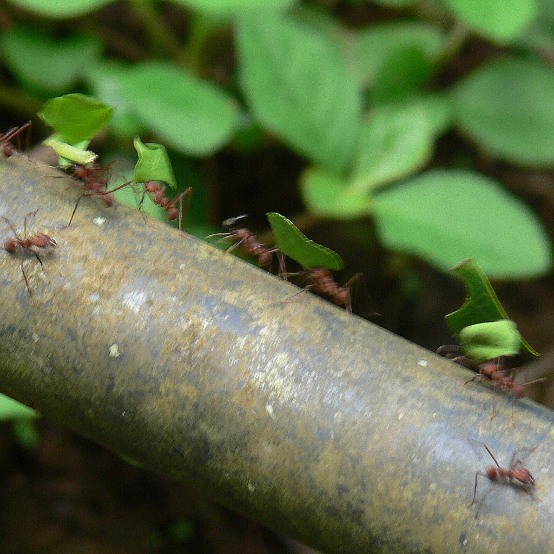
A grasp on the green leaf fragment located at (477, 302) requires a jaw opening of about 0.8 centimetres.
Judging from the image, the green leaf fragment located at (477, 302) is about 1.7 centimetres long.
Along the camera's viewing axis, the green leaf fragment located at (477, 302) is 14.6 centimetres out.
